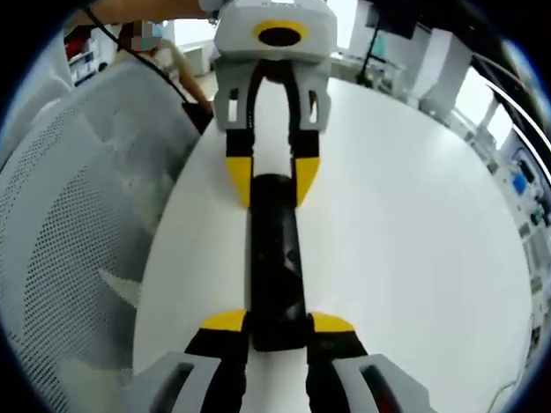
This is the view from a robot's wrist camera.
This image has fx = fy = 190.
Q1. hey which is further back, point (203, 77) or point (145, 324)
A1. point (203, 77)

Q2. hey which is further back, point (279, 221) or point (428, 179)
A2. point (428, 179)

Q3. hey which is further back, point (282, 157) or point (393, 344)
A3. point (282, 157)

Q4. What's the z-distance of point (353, 186) from the camera? Use centimeters.
A4. 20.1 centimeters

